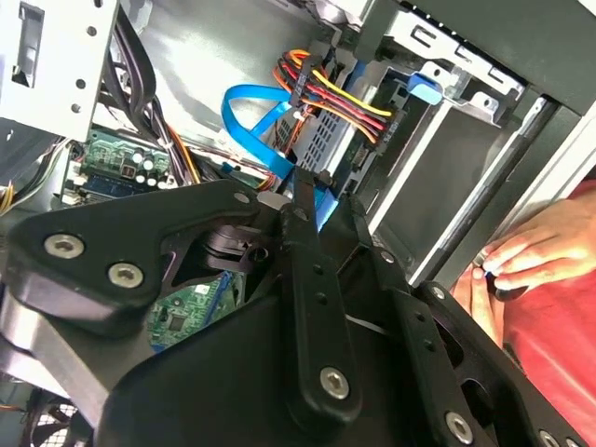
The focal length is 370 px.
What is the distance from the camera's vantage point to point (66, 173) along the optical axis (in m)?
0.300

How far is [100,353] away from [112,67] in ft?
0.580

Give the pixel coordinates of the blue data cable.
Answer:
[255, 112]

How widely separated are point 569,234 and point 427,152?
0.269 metres

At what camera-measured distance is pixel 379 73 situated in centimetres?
19.1

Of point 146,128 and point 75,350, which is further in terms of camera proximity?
point 146,128

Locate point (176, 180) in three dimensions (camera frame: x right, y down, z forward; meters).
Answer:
(-0.091, -0.031, 0.280)

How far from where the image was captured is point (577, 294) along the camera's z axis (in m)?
0.567

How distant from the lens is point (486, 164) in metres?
0.226

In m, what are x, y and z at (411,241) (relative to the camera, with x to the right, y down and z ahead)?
(0.086, 0.016, 0.277)

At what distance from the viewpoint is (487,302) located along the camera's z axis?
0.466m

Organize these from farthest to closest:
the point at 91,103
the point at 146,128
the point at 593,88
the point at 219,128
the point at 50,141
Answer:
the point at 219,128
the point at 146,128
the point at 50,141
the point at 593,88
the point at 91,103

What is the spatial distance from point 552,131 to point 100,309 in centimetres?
22.2

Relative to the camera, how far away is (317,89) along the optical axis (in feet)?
0.589

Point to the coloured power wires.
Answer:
[345, 98]

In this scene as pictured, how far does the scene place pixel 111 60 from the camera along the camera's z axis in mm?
189

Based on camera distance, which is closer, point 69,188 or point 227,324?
point 227,324

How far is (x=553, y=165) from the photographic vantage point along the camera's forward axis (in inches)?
17.45

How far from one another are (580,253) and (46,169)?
1.813 ft
